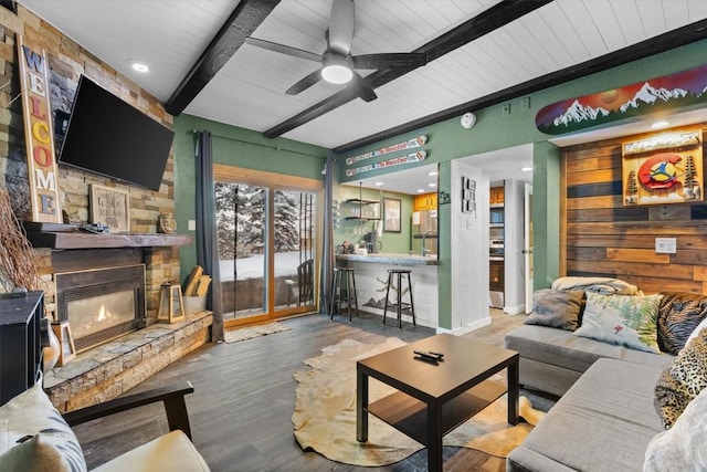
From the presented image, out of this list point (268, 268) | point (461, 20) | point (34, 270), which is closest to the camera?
point (34, 270)

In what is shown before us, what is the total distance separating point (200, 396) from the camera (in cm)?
257

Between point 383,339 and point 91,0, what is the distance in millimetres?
3984

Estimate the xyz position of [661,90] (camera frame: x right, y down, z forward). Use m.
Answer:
(2.38, -1.13, 2.50)

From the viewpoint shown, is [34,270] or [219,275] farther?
[219,275]

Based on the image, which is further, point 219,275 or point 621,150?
point 219,275

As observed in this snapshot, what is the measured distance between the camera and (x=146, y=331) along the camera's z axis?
3.23 m

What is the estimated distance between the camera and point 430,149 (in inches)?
169

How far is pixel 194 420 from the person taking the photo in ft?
7.32

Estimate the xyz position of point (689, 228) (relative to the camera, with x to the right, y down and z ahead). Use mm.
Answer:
(2790, -64, 2680)

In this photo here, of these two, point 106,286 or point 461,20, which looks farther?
point 106,286

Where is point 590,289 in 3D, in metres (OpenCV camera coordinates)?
(2.09, 0.47, 2.85)

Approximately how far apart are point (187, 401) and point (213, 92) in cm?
299

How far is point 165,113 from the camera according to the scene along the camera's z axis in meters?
3.77

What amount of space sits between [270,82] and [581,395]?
3497mm

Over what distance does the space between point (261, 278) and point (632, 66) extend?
477 centimetres

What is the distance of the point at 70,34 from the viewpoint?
98.8 inches

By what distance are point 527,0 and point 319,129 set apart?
10.00ft

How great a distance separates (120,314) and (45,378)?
3.50 ft

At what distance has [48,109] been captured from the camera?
238cm

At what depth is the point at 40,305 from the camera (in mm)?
1677

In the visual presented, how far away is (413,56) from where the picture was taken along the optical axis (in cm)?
241

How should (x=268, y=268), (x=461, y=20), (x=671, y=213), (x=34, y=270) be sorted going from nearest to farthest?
(x=34, y=270), (x=461, y=20), (x=671, y=213), (x=268, y=268)
